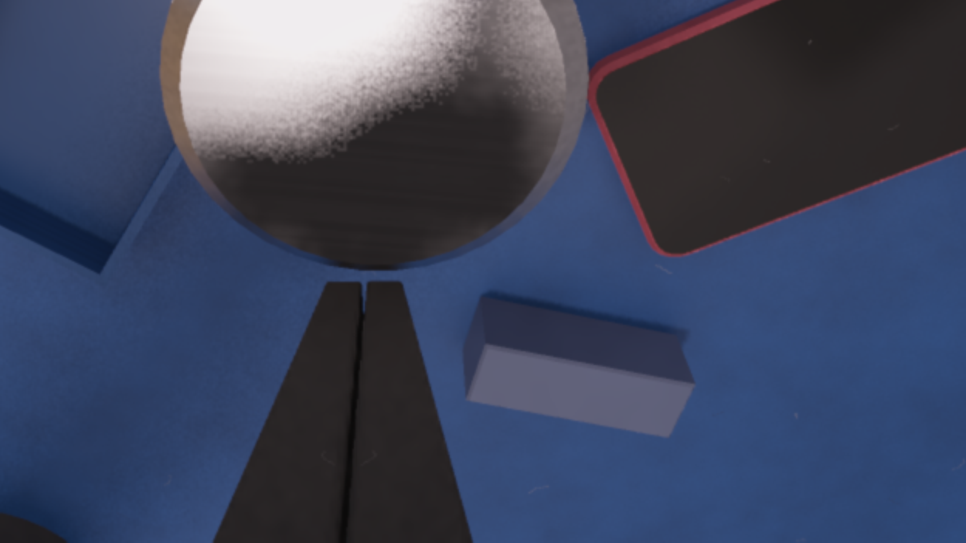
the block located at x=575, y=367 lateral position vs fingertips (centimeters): 6.0 right
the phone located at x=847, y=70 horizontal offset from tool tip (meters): 0.132 right
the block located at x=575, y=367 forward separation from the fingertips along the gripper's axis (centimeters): 7.8
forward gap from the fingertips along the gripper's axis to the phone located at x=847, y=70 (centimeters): 9.8
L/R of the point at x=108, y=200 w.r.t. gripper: left
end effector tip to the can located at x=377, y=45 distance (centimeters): 6.0
